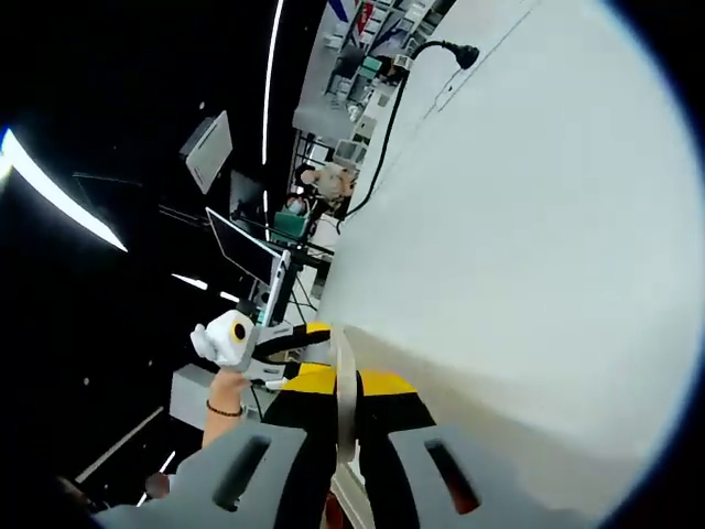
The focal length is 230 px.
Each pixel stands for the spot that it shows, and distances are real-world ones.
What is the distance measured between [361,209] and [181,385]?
468.4 centimetres

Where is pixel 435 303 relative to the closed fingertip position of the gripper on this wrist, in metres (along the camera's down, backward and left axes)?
(-0.030, -0.011, -0.043)

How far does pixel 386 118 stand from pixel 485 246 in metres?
0.695

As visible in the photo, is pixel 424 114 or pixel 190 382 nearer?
pixel 424 114

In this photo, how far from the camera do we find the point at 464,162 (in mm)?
153

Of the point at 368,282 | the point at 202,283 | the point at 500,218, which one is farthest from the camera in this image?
the point at 202,283

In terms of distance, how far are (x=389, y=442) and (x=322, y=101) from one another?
5.628 meters

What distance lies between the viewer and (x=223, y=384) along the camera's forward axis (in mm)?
274

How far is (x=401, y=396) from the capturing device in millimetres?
80

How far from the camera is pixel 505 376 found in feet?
0.232

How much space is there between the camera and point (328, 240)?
2035mm

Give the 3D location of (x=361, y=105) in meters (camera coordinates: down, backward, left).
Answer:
(-2.727, -3.323, -0.206)

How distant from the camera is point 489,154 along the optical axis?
0.123 meters

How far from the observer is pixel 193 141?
6.950ft

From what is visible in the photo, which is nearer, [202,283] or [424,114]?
[424,114]

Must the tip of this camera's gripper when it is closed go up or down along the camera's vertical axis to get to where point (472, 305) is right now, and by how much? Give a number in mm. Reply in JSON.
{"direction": "up", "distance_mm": 34}

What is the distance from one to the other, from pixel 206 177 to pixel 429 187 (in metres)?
3.461

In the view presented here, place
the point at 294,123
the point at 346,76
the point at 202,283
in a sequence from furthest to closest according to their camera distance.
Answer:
the point at 294,123 > the point at 202,283 > the point at 346,76

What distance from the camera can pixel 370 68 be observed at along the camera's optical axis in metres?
2.507

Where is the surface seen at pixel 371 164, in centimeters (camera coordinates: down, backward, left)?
(-25.6, -55.9, -5.6)

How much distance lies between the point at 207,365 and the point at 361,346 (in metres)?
5.150

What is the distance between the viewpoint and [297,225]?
189.8cm

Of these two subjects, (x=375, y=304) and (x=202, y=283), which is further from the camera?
(x=202, y=283)

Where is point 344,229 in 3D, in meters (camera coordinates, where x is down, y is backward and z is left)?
(-0.090, -0.607, 0.015)

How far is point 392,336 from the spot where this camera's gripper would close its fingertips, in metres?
0.052

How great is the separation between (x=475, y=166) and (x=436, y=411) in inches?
6.17

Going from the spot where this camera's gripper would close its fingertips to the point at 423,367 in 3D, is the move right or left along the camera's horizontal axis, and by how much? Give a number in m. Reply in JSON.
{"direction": "right", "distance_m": 0.033}
